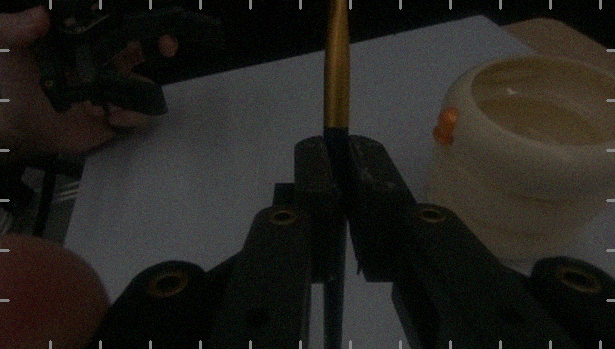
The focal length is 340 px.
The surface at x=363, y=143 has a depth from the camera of 10.3 cm.
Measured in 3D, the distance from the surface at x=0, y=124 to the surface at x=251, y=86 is 23.5 cm.
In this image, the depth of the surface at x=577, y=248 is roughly 22.2 cm.
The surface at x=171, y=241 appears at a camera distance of 26.9 cm.
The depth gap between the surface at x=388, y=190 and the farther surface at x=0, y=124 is 21.7 cm.
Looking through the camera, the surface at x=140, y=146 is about 35.1 cm away.
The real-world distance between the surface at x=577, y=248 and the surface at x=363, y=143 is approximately 21.1 cm.
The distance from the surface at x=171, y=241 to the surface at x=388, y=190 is 23.5 cm.
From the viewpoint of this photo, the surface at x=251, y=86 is 39.9 cm away.
